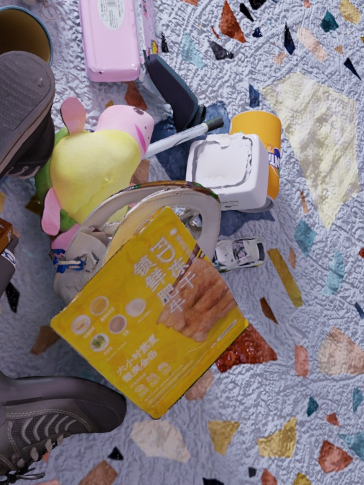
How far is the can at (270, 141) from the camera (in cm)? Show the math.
Edges: (255, 110), (255, 212)
True size ≈ 15.5 cm
Size in pixels = 212 − 110 = 102 px
Focal length ≈ 620 px
Distance from the camera = focal length × true size ÷ size in pixels = 620 × 15.5 ÷ 102 = 94.2 cm
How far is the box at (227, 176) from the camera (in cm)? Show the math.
Edges: (185, 173), (268, 173)
True size ≈ 11.6 cm
Size in pixels = 268 − 185 = 83 px
Distance from the camera = focal length × true size ÷ size in pixels = 620 × 11.6 ÷ 83 = 86.7 cm
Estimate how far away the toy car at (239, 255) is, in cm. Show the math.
Edges: (212, 260), (265, 250)
True size ≈ 8.0 cm
Size in pixels = √((265 − 212)² + (260 − 250)²) = 54 px
Distance from the camera = focal length × true size ÷ size in pixels = 620 × 8.0 ÷ 54 = 91.9 cm
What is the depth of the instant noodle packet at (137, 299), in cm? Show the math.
Edges: (100, 372), (211, 261)
True size ≈ 16.7 cm
Size in pixels = √((211 − 100)² + (372 − 261)²) = 157 px
Distance from the camera = focal length × true size ÷ size in pixels = 620 × 16.7 ÷ 157 = 65.9 cm
